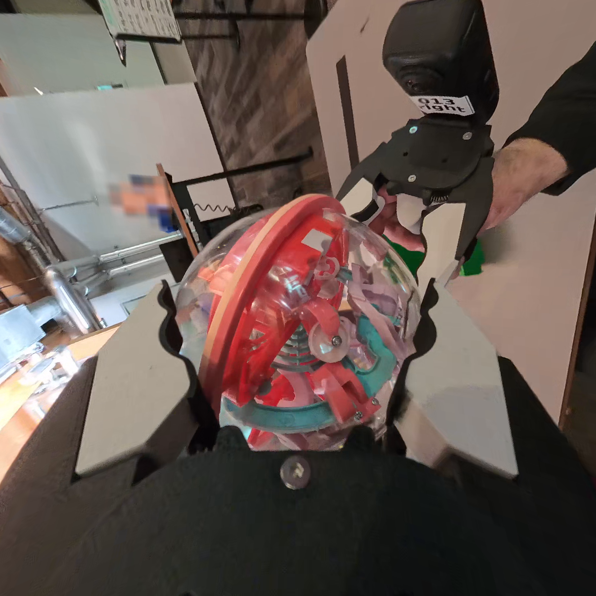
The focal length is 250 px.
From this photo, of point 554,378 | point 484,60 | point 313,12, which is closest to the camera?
point 484,60

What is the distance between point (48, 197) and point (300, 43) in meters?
4.06

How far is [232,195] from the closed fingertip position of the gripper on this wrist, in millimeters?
5110

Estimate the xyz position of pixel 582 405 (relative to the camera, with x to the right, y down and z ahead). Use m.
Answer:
(1.311, 0.495, 1.151)

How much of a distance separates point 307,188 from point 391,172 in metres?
2.43

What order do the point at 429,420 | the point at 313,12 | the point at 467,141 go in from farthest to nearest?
the point at 313,12 > the point at 467,141 > the point at 429,420

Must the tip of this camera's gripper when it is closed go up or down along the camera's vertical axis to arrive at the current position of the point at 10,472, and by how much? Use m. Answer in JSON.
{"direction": "down", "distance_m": 0.052}

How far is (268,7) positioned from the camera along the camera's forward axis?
1972mm

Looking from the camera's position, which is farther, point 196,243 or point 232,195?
point 232,195

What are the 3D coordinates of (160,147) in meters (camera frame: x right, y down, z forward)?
(-2.216, -2.431, 4.034)

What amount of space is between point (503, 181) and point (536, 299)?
1.660 feet

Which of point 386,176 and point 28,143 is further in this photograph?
point 28,143

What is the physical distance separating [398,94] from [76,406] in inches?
33.82

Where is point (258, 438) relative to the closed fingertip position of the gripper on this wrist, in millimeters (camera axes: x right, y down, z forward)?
(-18, 79, -39)

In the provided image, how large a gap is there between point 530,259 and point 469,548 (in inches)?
27.18

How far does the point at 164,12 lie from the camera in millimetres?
1253

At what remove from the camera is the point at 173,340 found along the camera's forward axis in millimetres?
97

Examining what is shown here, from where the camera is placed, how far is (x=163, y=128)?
3998 mm

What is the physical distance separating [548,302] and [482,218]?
0.56 metres

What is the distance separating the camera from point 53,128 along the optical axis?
3485 mm

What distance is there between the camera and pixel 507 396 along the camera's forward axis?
0.221 ft

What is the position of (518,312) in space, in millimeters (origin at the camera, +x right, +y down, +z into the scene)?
(523, 34, 593)

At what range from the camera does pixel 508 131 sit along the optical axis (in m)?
0.48

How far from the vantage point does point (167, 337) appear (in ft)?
0.30

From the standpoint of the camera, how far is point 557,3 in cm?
38.1

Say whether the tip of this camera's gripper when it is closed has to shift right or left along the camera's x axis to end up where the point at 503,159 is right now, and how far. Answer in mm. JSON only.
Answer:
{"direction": "right", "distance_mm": 174}

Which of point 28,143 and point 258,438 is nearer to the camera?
point 258,438
